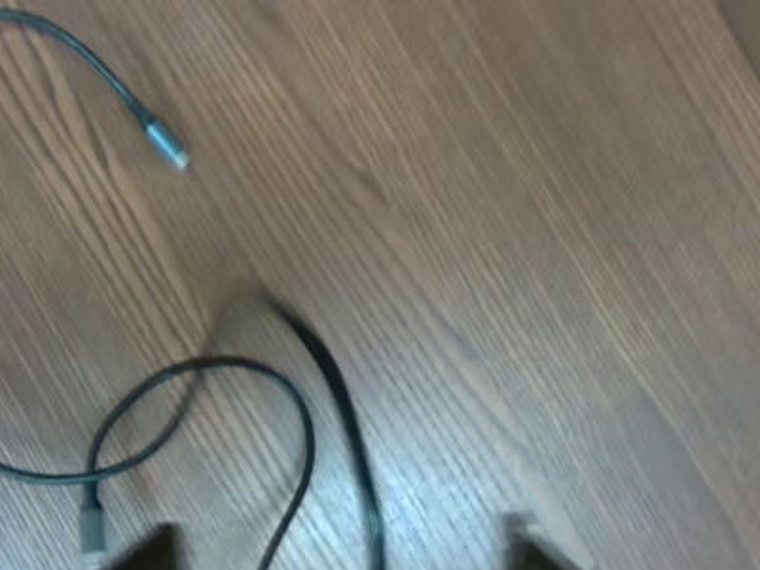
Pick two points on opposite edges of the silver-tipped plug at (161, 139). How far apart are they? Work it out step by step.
True span ≈ 3.0 cm
Edge pixels: (147, 125), (187, 165)
Span in pixels = √((187 - 147)² + (165 - 125)²) = 57 px
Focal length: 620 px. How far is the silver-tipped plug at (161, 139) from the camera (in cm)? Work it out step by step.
Distance from the camera = focal length · true span / span in pixels = 620 · 3.0 / 57 = 32.6 cm
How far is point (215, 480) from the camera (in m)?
0.342
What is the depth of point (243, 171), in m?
0.350
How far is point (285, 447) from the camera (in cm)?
34.8
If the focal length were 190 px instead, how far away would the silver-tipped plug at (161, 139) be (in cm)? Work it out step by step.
Distance from the camera = focal length · true span / span in pixels = 190 · 3.0 / 57 = 10.0 cm
